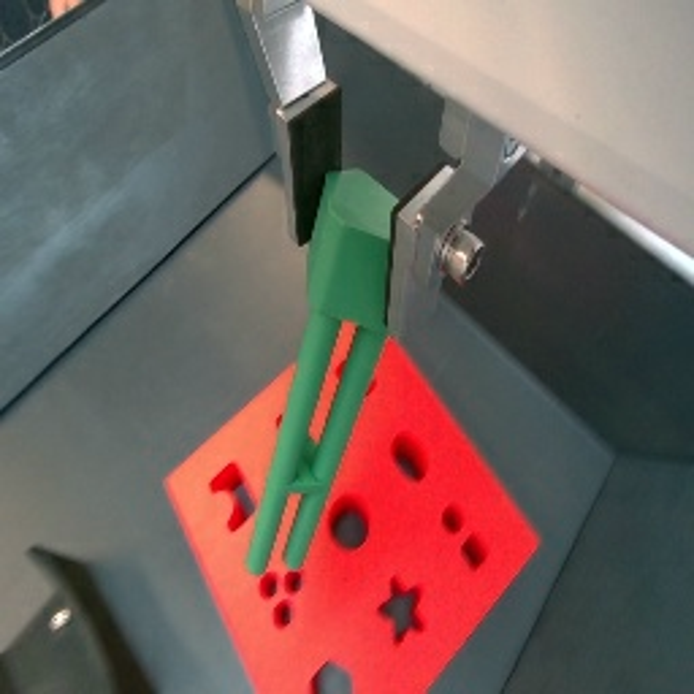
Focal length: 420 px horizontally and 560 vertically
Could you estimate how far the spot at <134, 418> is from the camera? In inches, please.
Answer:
17.7
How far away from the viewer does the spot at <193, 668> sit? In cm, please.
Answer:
36.5
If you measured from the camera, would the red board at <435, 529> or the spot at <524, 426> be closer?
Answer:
red board at <435, 529>
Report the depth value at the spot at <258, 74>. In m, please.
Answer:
0.560
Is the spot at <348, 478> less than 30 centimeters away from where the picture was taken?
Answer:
no
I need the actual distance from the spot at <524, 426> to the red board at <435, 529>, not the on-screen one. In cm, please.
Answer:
14.8
